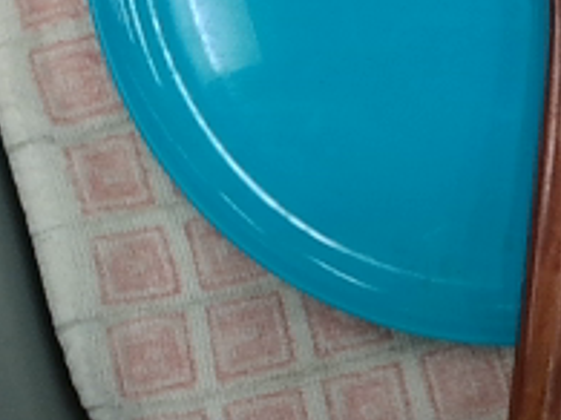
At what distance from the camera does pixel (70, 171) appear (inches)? Depth: 8.0 in.
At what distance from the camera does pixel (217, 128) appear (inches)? Depth: 7.5 in.
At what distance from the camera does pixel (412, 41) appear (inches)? Depth: 7.3 in.
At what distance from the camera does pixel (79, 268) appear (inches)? Depth: 8.0 in.
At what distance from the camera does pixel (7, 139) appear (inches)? Depth: 8.0 in.
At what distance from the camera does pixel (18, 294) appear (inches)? Depth: 7.9 in.
